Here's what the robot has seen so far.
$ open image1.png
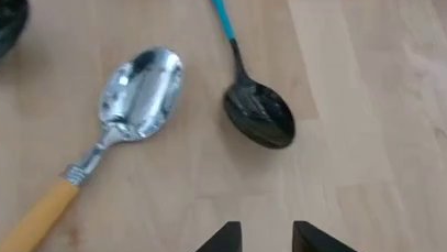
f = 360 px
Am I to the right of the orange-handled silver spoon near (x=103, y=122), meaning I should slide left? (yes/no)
Yes.
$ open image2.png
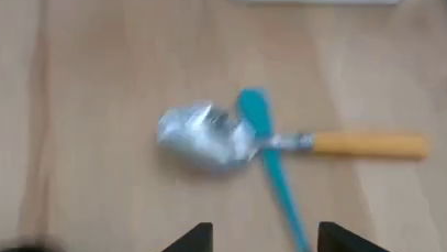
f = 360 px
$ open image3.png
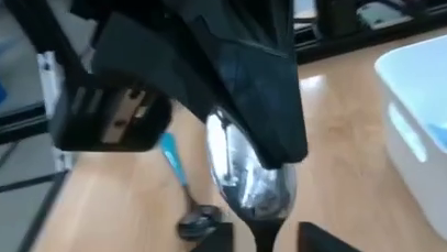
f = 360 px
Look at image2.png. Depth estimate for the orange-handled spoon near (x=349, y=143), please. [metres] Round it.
The scene depth at the orange-handled spoon near (x=349, y=143) is 0.23 meters.
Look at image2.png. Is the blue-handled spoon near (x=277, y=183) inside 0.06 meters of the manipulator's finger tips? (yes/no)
No.
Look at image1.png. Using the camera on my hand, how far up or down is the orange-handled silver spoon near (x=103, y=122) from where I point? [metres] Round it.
In the tool frame, the up-or-down offset from the tool line to the orange-handled silver spoon near (x=103, y=122) is 0.01 meters up.
